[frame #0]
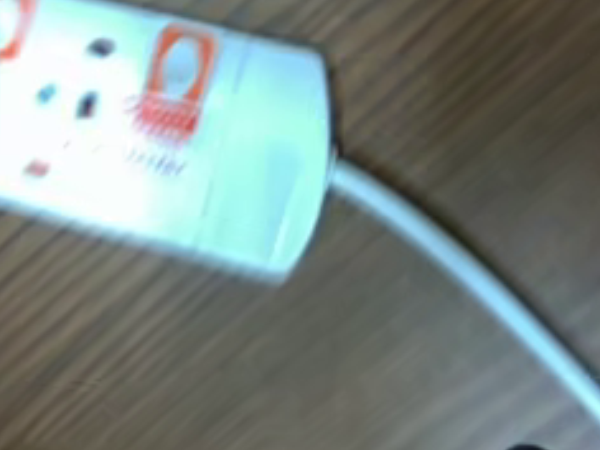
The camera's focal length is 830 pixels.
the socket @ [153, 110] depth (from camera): 9.1 inches
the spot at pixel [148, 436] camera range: 11.4 inches
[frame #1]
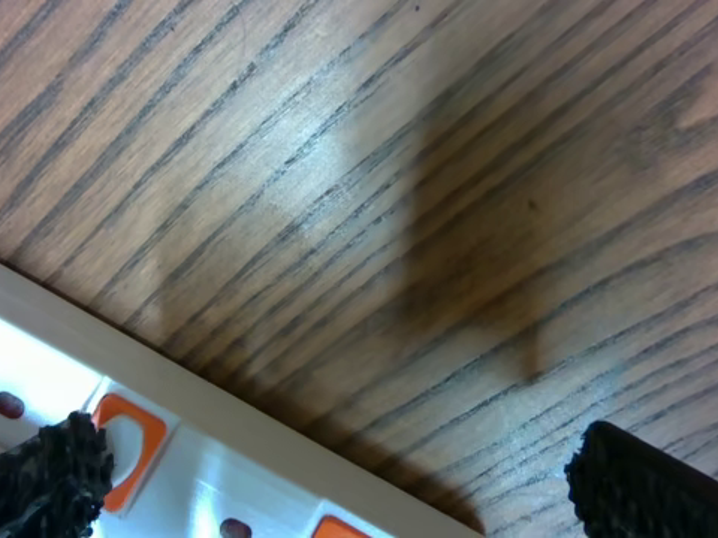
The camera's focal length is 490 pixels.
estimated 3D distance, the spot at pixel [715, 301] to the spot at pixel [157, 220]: 4.9 inches
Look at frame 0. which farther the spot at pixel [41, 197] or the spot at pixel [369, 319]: the spot at pixel [369, 319]
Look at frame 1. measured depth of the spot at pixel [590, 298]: 4.3 inches
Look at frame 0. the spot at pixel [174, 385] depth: 11.2 inches
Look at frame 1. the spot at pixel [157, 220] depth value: 4.4 inches
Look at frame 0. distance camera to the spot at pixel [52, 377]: 11.1 inches
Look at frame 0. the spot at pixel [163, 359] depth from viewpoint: 11.1 inches
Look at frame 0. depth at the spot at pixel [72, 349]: 11.0 inches
